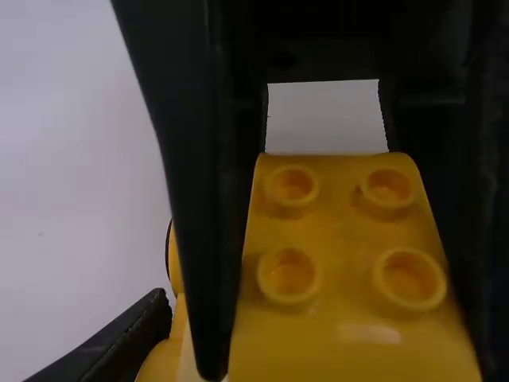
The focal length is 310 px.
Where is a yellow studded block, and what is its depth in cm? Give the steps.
Location: (341, 318)
Opposite edges: (242, 267), (447, 267)
Span in pixels = 447 - 242 = 205 px
True span ≈ 3.2 cm
Distance from the camera = focal length × true span / span in pixels = 310 × 3.2 / 205 = 4.8 cm
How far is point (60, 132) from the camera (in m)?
0.179
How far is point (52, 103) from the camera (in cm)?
20.0
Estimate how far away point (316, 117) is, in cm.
16.6
